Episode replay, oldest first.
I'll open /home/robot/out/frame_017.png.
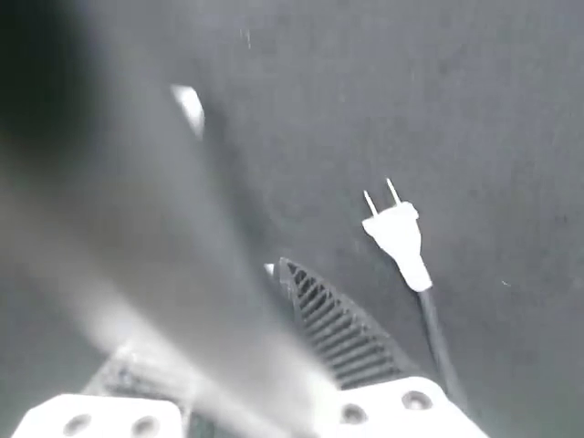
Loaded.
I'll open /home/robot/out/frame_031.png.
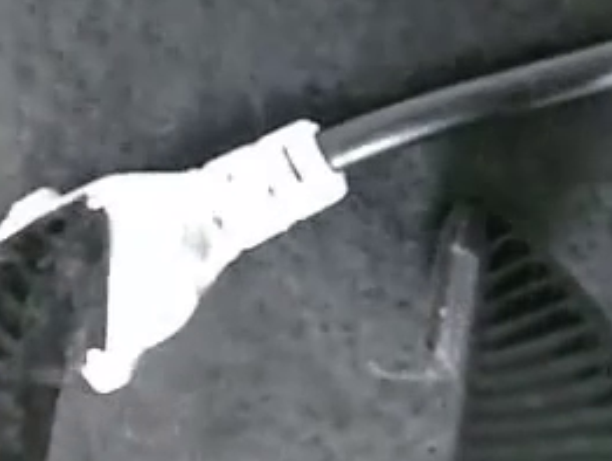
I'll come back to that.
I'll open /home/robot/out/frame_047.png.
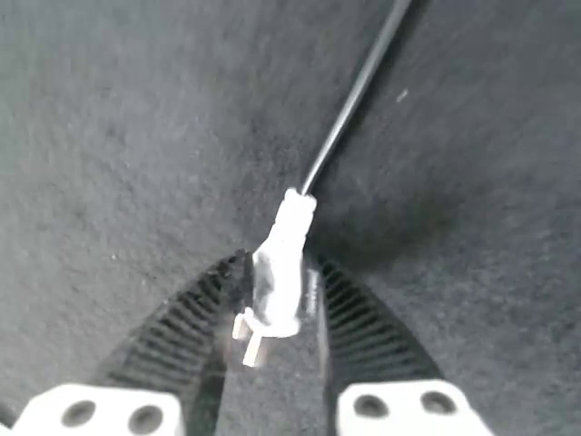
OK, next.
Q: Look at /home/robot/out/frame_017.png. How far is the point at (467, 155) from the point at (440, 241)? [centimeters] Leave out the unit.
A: 4.5
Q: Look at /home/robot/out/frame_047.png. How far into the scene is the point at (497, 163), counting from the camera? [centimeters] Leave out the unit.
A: 9.4
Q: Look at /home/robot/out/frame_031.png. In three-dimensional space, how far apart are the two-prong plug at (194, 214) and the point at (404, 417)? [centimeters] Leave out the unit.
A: 3.8
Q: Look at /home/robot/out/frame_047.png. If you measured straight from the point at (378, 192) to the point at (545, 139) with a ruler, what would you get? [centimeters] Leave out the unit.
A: 3.8
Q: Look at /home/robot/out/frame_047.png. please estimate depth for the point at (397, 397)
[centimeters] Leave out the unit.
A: 7.8
